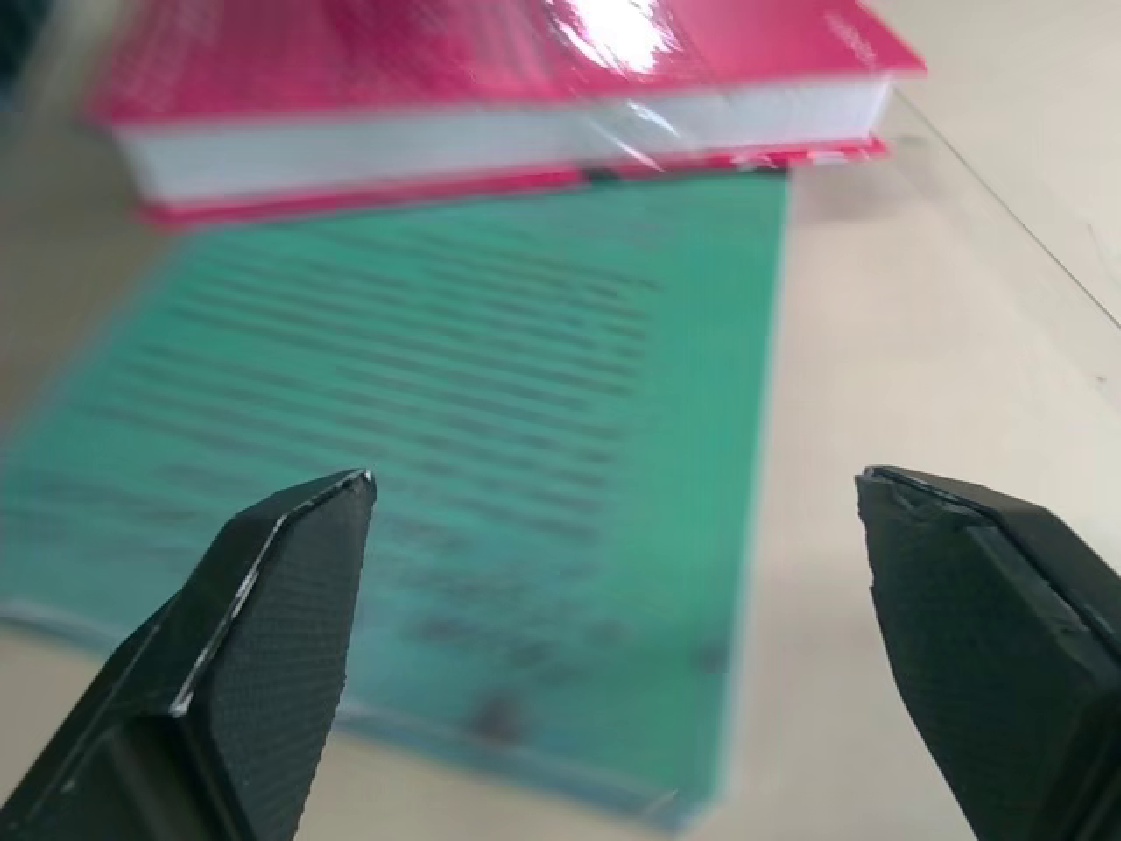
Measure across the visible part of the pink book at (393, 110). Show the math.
Physical size ≈ 22.8 cm
Endpoints: (95, 110), (881, 110)
Apparent size = 881 − 95 = 786 px
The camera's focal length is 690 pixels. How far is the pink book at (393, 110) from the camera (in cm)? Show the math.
Depth = focal length × physical size / apparent size = 690 × 22.8 / 786 = 20.0 cm
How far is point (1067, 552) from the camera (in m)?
0.067
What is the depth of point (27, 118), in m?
0.281
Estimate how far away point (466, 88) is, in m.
0.193
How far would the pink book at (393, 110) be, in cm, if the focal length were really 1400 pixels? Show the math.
Depth = focal length × physical size / apparent size = 1400 × 22.8 / 786 = 40.6 cm
